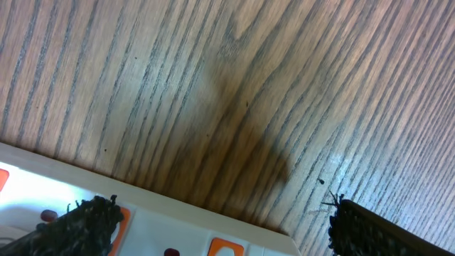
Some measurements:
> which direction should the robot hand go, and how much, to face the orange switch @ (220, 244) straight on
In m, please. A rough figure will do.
Left by 0.00 m and down by 0.02 m.
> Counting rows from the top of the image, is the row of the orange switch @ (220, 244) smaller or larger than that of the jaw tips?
Larger.
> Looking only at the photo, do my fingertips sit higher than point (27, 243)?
Yes.
